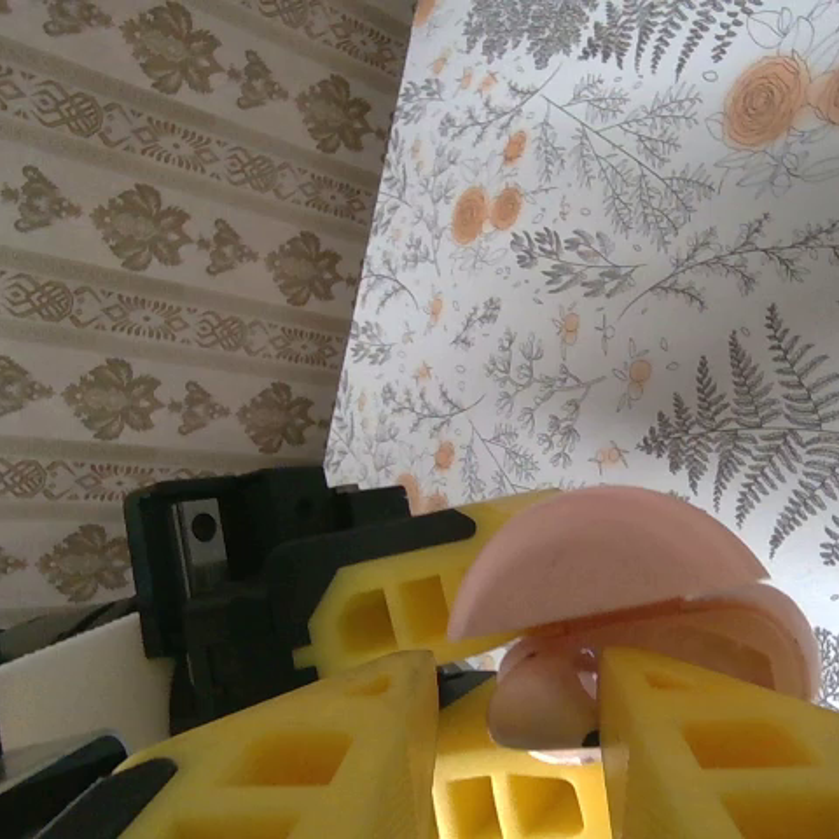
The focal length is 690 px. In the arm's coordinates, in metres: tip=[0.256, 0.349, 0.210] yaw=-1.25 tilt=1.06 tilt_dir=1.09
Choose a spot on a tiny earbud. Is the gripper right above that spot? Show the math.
Tiny earbud: at (530, 701)
Where the gripper would land: (533, 677)
Offset right in the picture ≈ -0.001 m
Offset up in the picture ≈ -0.003 m
Picture right, in the arm's axes = (cos(yaw), sin(yaw)) = (cos(-1.25), sin(-1.25)) = (0.315, -0.949)
Picture up, in the arm's axes = (-sin(yaw), cos(yaw)) = (0.949, 0.315)
Move = offset right × picture right + offset up × picture up = -0.001 × (0.315, -0.949) + (-0.003) × (0.949, 0.315) = (-0.003, 0.000) m
Goal = tip + move = (0.256, 0.349) + (-0.003, 0.000) = (0.253, 0.349) m
Distance to move = √((-0.003)² + 0.000²) = 0.003 m
Lined up (within 0.02 m)? 0.003 < 0.02, so yes
